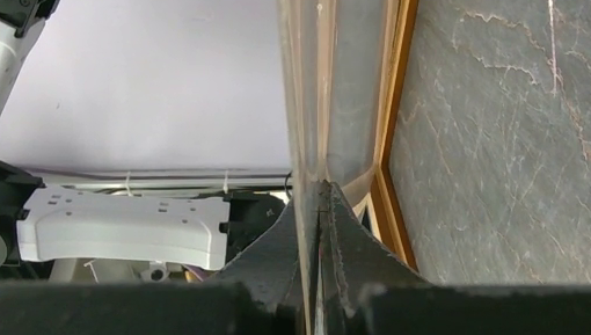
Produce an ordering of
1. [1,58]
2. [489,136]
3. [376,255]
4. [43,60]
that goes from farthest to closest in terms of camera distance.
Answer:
[43,60]
[1,58]
[489,136]
[376,255]

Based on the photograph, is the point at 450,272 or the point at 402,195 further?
the point at 402,195

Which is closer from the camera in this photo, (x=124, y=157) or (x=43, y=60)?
(x=43, y=60)

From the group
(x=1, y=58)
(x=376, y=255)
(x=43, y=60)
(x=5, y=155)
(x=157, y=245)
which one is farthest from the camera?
(x=5, y=155)

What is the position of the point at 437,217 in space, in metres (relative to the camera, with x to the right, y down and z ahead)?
(0.092, 0.032, 0.320)

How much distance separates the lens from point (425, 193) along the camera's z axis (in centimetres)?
34.3

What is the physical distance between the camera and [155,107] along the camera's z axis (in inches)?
31.58

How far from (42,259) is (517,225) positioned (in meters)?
0.448

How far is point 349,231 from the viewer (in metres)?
0.102

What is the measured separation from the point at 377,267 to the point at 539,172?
141 millimetres

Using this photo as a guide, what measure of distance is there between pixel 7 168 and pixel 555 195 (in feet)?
1.649

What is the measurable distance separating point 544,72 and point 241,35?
0.568 m

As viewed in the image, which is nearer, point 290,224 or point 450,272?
point 290,224

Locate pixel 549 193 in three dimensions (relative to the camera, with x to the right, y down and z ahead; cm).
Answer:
(9.9, 1.0, 18.9)

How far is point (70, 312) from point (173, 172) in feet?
2.959

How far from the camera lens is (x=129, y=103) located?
0.794 m

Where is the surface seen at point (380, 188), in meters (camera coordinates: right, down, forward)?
(0.075, 0.018, 0.437)

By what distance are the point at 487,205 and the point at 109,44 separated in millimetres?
618

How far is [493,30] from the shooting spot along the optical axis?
0.232 meters

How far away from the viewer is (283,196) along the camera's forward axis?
2.877 feet

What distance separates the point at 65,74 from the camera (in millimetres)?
747

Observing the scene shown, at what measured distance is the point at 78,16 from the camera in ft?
2.224

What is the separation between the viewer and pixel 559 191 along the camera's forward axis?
0.183 m
